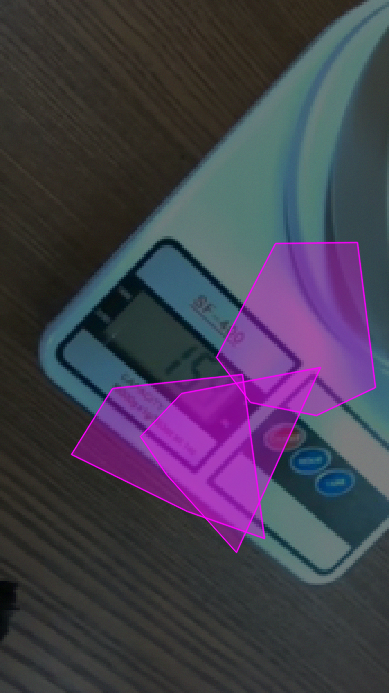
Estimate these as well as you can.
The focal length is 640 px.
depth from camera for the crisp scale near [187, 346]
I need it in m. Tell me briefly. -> About 0.220 m.
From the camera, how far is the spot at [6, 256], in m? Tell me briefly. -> 0.220 m or so.
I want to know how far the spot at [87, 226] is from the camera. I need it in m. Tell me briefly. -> Roughly 0.224 m from the viewpoint.
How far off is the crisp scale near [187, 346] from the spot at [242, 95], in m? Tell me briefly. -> Approximately 0.094 m.
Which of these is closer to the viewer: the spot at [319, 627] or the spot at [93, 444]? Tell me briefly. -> That's the spot at [93, 444].
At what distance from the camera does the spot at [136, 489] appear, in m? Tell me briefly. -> It's 0.249 m away.
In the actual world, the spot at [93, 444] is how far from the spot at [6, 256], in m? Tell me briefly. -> Around 0.076 m.
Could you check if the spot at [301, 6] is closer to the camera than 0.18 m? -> no
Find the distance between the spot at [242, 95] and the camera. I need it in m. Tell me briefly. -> Looks like 0.228 m.
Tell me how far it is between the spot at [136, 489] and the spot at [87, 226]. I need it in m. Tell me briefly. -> approx 0.101 m
